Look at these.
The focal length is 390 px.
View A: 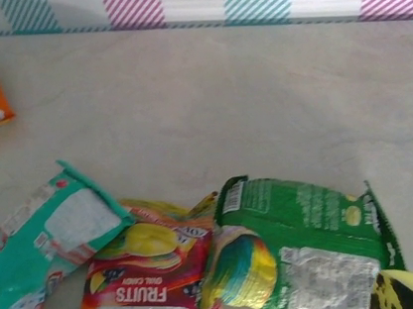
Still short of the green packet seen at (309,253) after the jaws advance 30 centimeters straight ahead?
No
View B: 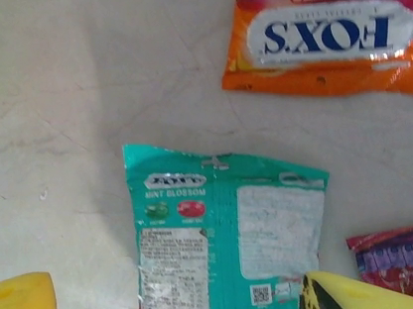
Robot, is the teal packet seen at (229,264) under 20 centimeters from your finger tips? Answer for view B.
Yes
